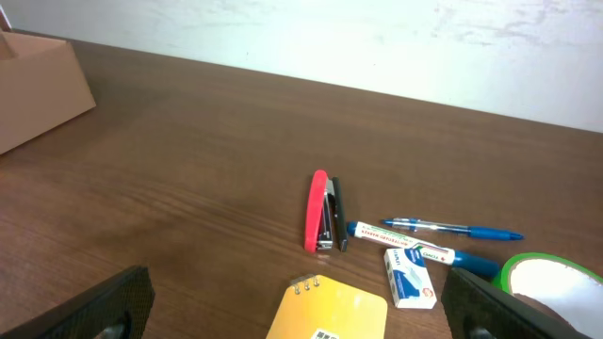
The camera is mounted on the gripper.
Q1. From the camera's view, can you rule out the hollow green tape roll being to the right of the glossy red stapler?
A1. no

Q2. If the robot grabbed the hollow green tape roll when it meant to grab the glossy red stapler, did it err to the right or left?
A2. right

